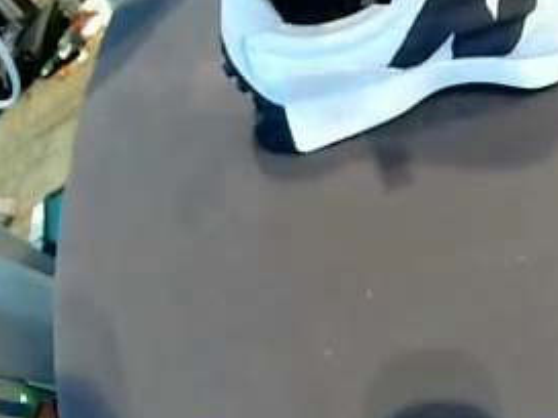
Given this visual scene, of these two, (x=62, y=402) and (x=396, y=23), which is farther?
(x=62, y=402)

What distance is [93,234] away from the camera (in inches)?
12.36

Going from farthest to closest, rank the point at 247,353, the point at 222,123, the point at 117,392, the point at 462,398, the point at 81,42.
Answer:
the point at 81,42 → the point at 222,123 → the point at 117,392 → the point at 247,353 → the point at 462,398

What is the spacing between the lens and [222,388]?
228 mm

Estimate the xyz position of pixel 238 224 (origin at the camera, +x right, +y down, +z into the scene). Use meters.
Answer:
(-0.025, 0.009, 0.268)

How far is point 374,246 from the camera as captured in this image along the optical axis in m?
0.231

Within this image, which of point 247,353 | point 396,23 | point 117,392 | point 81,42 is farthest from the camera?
point 81,42

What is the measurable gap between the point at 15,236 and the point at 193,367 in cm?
56.7

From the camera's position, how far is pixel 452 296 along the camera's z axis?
0.673 ft

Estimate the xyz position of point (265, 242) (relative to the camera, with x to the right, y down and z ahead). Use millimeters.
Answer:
(-8, 20, 256)

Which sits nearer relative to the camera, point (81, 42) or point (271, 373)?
point (271, 373)

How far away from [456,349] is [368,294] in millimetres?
55

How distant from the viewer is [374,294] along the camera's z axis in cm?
22.0

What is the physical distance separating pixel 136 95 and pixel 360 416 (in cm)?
31.7

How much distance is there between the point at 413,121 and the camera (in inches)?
10.12

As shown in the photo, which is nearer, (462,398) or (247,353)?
(462,398)

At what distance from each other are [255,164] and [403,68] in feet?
0.364

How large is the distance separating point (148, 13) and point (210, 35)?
123mm

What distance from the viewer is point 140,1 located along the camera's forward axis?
454 millimetres

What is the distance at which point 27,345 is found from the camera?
0.559 metres

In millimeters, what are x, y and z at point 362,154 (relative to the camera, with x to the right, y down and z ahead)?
(49, -34, 259)

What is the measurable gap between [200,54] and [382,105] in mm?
186

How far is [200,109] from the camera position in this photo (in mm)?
326
